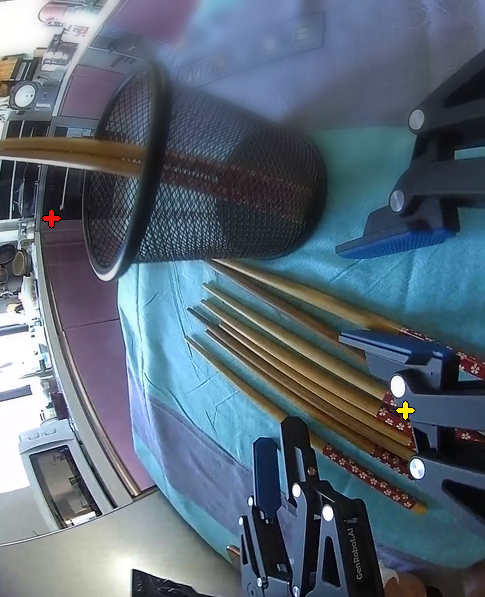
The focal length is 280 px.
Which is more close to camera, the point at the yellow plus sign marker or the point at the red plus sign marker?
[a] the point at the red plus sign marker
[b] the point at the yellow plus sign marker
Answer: b
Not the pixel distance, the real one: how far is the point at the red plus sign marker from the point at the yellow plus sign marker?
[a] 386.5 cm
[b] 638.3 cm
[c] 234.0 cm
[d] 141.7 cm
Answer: c
